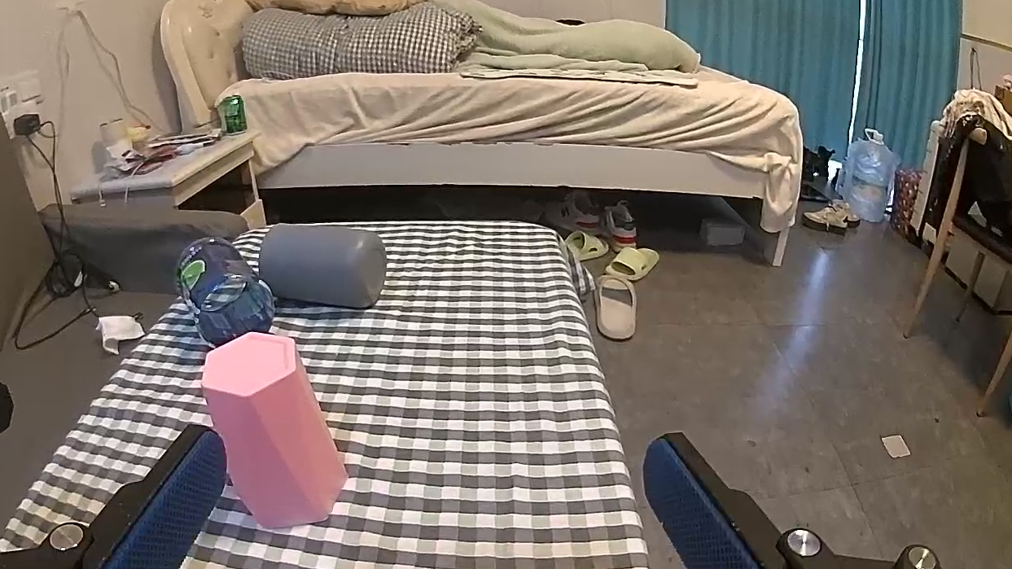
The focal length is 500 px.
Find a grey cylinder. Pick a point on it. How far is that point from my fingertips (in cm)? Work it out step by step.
Where the fingertips would meet: at (442, 425), depth: about 12.9 cm
Grey cylinder: at (304, 263), depth: about 42.6 cm
Ahead = object depth - fingertip depth = 42.6 - 12.9 = 29.7 cm
Right of the fingertips: about -11.7 cm
Down from the fingertips: about -5.7 cm
Distance = sqrt(ahead^2 + right^2 + down^2) = sqrt(29.7^2 + (-11.7)^2 + (-5.7)^2) = 32.4 cm
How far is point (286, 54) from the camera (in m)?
1.590
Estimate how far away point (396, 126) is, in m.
1.501
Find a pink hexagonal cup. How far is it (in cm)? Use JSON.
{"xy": [282, 453], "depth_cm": 22.7}
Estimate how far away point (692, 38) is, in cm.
249.2
